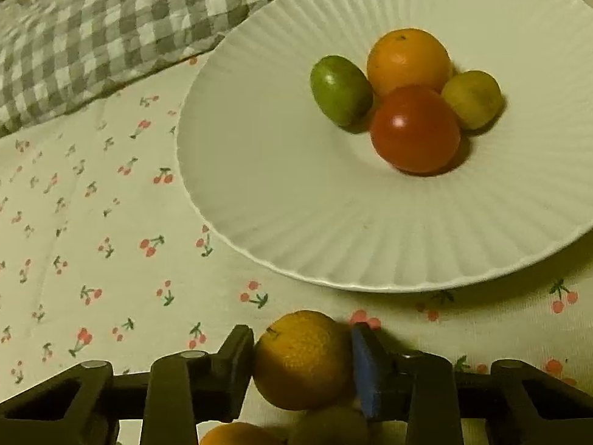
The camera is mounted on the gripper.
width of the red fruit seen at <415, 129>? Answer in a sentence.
Measured across, the red fruit seen at <415, 129> comes to 3.8 centimetres.
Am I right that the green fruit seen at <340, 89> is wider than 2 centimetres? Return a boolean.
True
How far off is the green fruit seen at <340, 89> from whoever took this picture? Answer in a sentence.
The depth at the green fruit seen at <340, 89> is 20.5 centimetres.
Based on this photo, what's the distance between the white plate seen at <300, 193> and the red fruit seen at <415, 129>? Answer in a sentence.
The white plate seen at <300, 193> and the red fruit seen at <415, 129> sit about 5.4 centimetres from each other.
